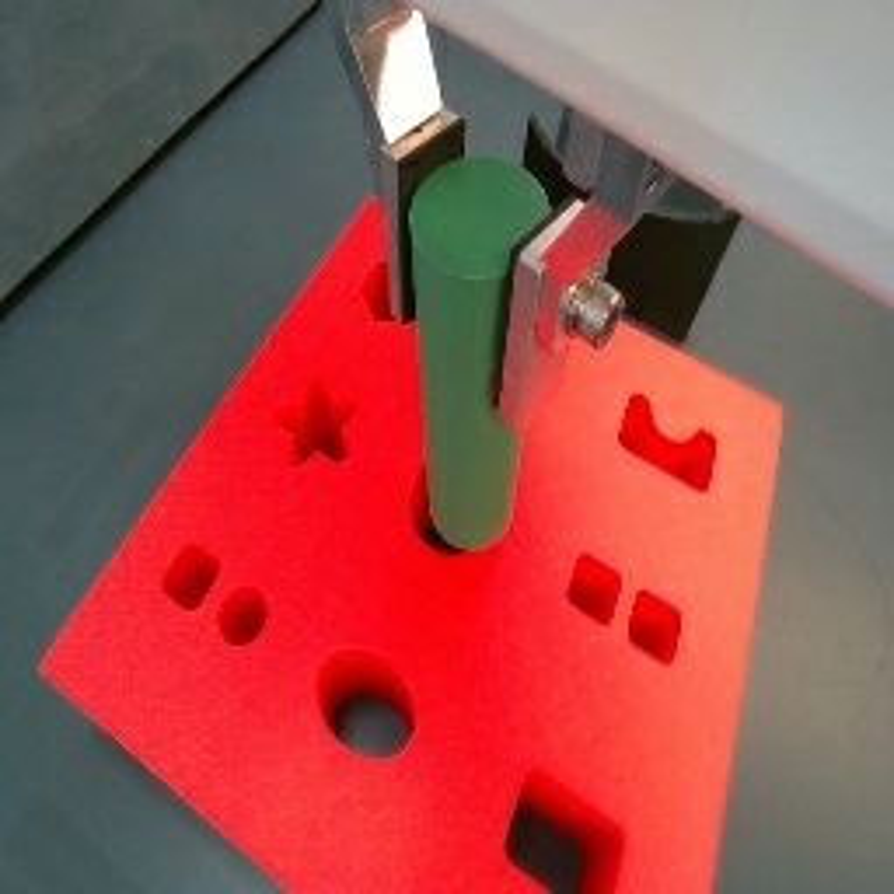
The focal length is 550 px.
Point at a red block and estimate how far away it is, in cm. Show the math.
Position in the image: (581, 675)
Opposite edges: (181, 468), (730, 743)
Size in pixels = sqrt((730 - 181)**2 + (743 - 468)**2) = 614 px
Real size ~ 22.5 cm
Distance = focal length * real size / size in pixels = 550 * 22.5 / 614 = 20.2 cm
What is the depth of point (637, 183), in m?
0.097
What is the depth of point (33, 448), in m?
0.285
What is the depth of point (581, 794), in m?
0.182
